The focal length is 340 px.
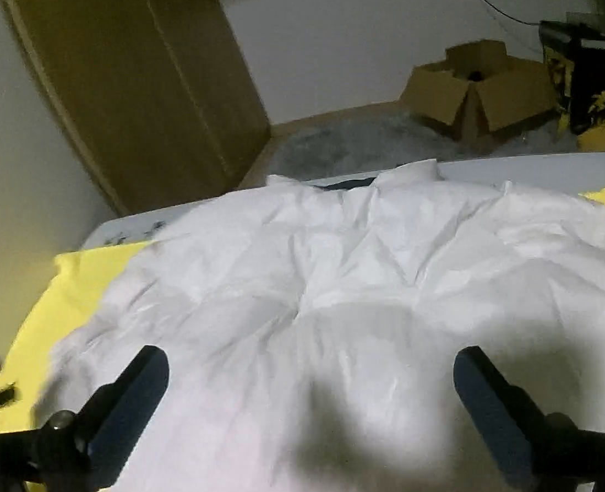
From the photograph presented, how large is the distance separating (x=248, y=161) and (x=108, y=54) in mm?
822

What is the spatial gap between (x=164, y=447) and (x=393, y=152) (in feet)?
3.850

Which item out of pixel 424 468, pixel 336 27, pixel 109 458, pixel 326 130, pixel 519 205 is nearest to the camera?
pixel 109 458

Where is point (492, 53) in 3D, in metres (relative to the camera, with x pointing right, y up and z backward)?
(0.722, 0.747, -0.996)

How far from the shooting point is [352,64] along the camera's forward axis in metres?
1.397

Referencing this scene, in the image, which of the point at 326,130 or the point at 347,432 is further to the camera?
the point at 326,130

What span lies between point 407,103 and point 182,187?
836 mm

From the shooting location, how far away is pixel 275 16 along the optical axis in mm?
1300

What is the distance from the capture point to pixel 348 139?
4.542 feet

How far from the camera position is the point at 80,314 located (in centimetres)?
48.1

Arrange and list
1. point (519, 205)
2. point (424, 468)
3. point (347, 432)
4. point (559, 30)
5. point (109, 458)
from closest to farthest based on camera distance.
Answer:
point (109, 458) < point (424, 468) < point (347, 432) < point (519, 205) < point (559, 30)

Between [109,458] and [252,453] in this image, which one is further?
[252,453]

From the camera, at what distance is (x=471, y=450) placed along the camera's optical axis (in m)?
0.141

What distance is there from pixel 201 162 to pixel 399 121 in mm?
841

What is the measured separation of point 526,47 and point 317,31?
963mm

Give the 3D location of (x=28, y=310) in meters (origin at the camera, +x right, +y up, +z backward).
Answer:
(-0.556, -0.126, -0.511)

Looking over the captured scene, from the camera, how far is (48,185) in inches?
23.12

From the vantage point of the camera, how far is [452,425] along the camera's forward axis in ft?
0.512

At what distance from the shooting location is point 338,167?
1.242 metres

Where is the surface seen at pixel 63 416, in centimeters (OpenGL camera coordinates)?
(-6.0, -4.2, -6.1)

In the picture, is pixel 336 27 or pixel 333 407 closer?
pixel 333 407

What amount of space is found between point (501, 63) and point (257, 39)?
1.092m

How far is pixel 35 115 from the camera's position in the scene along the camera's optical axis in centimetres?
54.0
